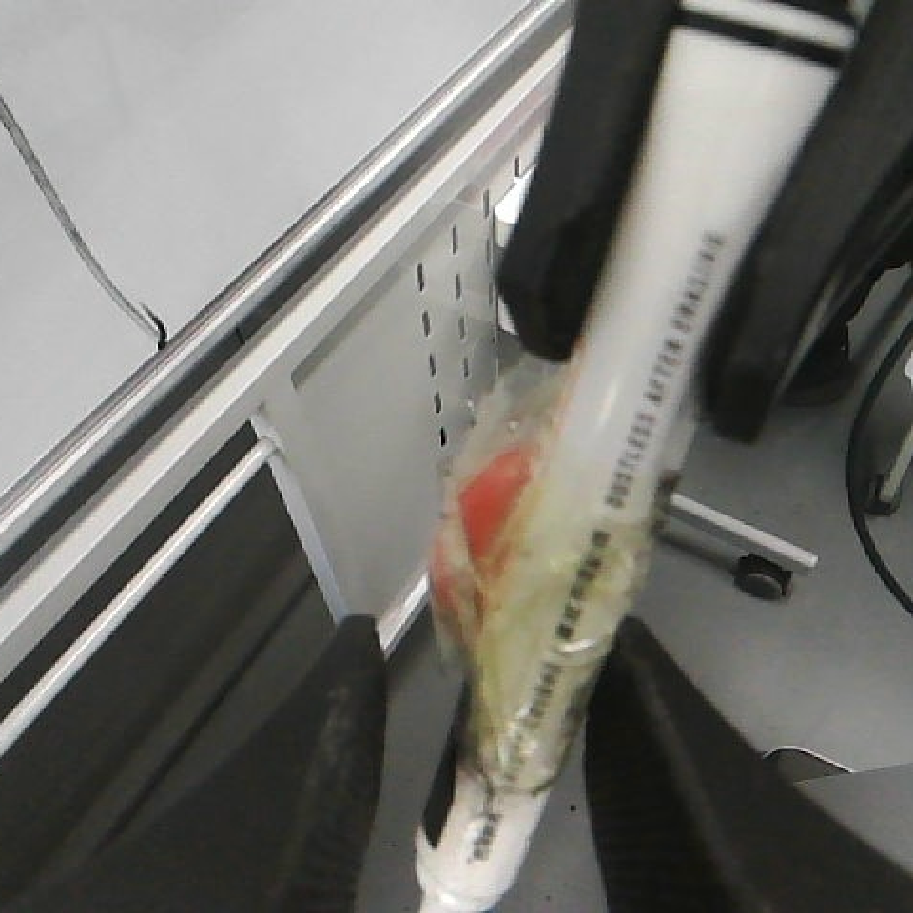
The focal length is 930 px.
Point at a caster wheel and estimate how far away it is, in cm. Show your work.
Position in the image: (761, 579)
Edges: (736, 565), (788, 592)
Size in pixels = sqrt((788 - 736)**2 + (592 - 565)**2) = 59 px
Actual size ~ 7.3 cm
Depth = focal length * actual size / size in pixels = 930 * 7.3 / 59 = 115.1 cm
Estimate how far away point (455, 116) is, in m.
0.54
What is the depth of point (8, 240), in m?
0.32
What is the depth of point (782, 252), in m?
0.09
